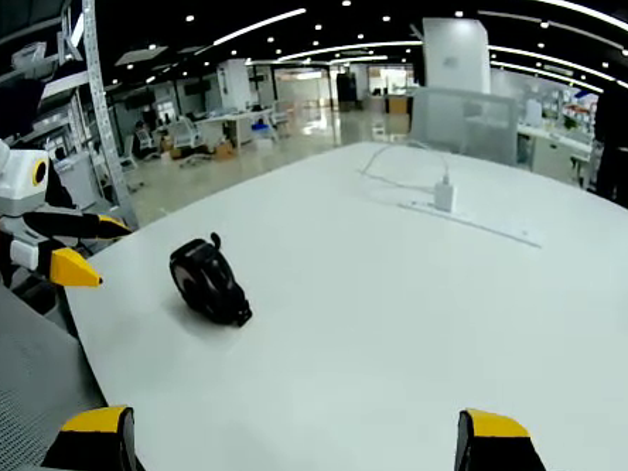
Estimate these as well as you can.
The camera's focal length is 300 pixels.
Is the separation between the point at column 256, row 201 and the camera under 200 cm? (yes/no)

Yes.

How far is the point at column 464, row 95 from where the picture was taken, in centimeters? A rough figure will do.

Around 102 cm.

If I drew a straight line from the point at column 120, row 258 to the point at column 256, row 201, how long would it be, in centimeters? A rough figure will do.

Around 32 cm.

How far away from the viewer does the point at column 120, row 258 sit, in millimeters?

Around 477 mm.

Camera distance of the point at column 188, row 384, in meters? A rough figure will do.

Around 0.24 m.

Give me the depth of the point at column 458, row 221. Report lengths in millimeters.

Around 514 mm.

